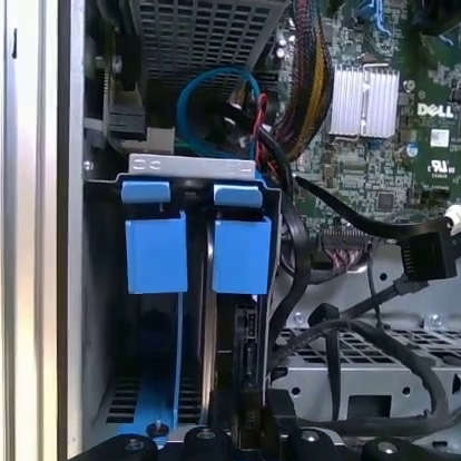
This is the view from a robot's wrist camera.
the black connector at pixel (428, 253) width across (meters) = 0.014
distant one of the black connector at pixel (428, 253), the motherboard = motherboard
